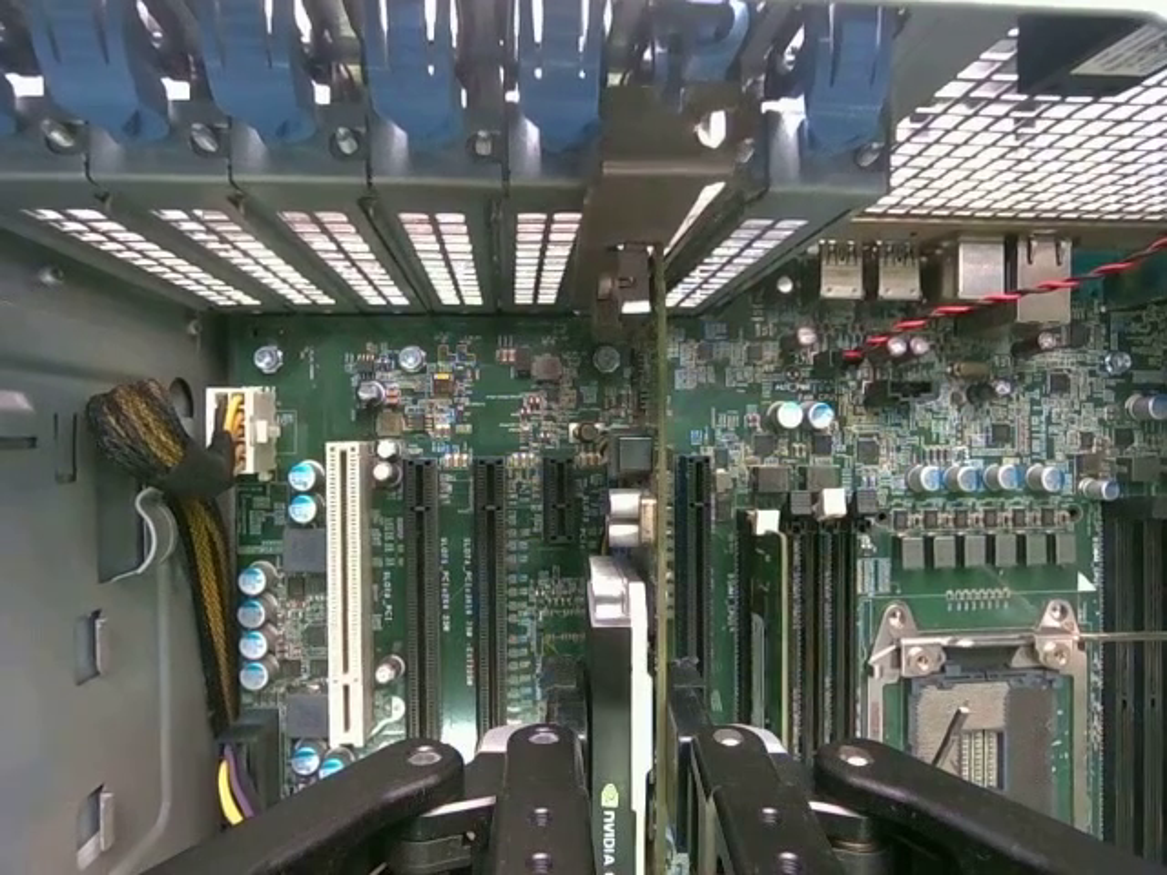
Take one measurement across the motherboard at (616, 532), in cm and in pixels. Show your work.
True size ≈ 28.1 cm
Opposite edges: (235, 515), (1108, 555)
Apparent size = √((1108 − 235)² + (555 − 515)²) = 874 px
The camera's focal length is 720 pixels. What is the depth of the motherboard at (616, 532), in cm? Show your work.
Depth = focal length × true size ÷ apparent size = 720 × 28.1 ÷ 874 = 23.1 cm
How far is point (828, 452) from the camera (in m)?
0.23
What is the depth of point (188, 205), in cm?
11.7
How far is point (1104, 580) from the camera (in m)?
0.24
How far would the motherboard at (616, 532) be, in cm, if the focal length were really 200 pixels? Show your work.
Depth = focal length × true size ÷ apparent size = 200 × 28.1 ÷ 874 = 6.4 cm
